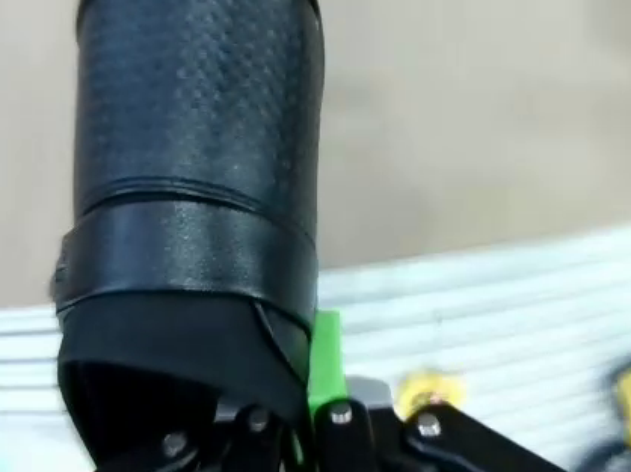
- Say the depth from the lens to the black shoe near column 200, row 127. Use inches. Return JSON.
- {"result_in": 5.0}
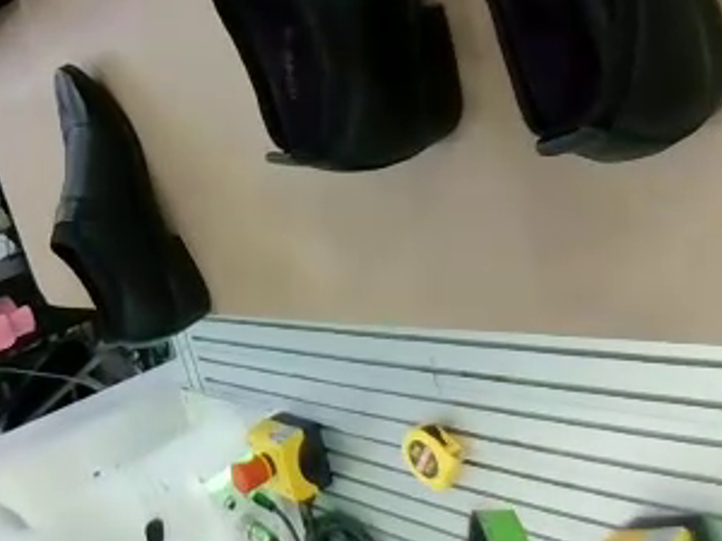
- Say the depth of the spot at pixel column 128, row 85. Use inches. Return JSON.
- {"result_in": 29.0}
